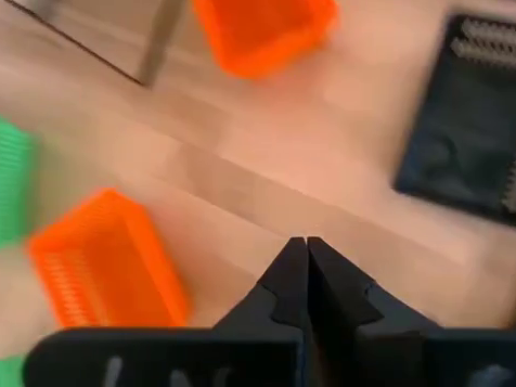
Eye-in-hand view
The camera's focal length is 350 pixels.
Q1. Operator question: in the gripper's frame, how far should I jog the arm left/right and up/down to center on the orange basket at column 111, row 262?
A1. Left: 188 mm / down: 155 mm

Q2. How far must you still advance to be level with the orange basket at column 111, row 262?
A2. About 234 mm

